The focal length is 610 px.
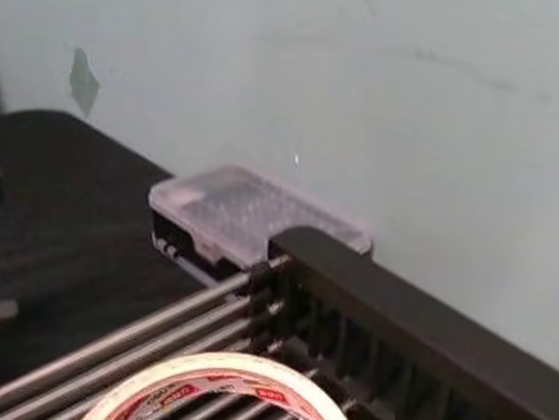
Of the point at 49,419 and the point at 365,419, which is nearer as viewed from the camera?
the point at 49,419

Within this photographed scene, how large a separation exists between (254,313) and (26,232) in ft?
0.861

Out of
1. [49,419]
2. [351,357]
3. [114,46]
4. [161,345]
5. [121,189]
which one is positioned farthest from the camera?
[114,46]

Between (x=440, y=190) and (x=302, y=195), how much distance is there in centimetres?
13.3

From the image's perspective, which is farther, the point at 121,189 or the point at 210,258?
the point at 121,189

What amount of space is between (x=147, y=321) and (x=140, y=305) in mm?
139

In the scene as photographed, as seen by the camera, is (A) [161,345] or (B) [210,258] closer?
(A) [161,345]

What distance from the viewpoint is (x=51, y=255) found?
0.486 m

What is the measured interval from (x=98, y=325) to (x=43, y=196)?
0.207 meters

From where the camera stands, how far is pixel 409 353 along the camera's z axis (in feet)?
0.914

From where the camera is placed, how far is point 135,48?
1.999 ft

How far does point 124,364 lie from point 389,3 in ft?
0.822

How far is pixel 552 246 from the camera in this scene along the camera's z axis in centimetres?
32.3

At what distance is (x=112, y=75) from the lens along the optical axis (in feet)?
2.177

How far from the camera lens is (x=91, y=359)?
278mm

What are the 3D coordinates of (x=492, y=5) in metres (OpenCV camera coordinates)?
(0.110, -0.105, 0.313)

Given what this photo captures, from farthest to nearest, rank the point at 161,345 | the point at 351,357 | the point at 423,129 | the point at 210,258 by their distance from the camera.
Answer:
the point at 210,258, the point at 423,129, the point at 351,357, the point at 161,345

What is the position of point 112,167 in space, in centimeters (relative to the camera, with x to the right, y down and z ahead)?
(-16.6, -4.1, 63.1)

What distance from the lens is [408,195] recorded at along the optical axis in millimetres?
394

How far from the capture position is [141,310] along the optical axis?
42.5 cm

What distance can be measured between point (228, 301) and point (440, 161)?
0.152 m

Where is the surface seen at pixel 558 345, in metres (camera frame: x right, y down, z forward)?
(0.164, 0.080, 0.336)

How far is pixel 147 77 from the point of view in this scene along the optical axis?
1.999ft
